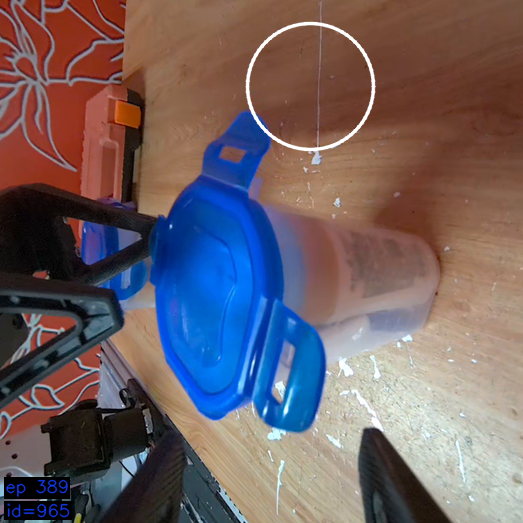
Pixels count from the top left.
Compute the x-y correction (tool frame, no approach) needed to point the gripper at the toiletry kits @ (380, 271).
51 mm to the right and 9 mm up, then it's aligned.

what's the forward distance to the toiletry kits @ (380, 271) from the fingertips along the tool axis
Estimated 81 mm.

